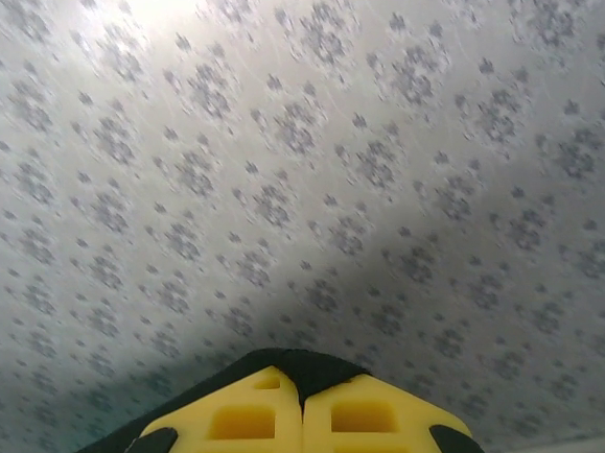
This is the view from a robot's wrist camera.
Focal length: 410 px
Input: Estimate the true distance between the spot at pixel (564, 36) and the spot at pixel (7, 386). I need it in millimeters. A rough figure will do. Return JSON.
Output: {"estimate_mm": 837}
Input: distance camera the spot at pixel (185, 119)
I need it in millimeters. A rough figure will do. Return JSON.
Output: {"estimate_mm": 391}
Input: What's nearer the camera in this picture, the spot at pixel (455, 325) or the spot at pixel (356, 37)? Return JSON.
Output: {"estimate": "spot at pixel (356, 37)"}
